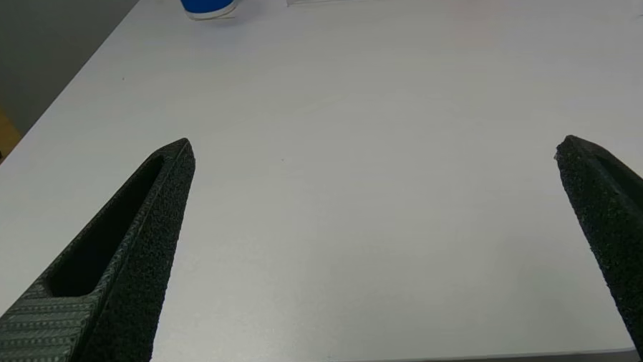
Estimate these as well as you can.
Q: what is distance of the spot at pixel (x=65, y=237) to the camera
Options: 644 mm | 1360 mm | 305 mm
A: 305 mm
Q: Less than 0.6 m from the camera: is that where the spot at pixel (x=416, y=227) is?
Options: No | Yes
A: Yes
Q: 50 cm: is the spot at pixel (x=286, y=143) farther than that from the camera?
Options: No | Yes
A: No
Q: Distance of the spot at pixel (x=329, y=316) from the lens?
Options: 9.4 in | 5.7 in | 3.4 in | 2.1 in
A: 9.4 in
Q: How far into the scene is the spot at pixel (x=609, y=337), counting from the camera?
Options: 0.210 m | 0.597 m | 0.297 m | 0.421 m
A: 0.210 m
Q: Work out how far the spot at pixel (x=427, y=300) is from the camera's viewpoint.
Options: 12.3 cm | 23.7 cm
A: 23.7 cm
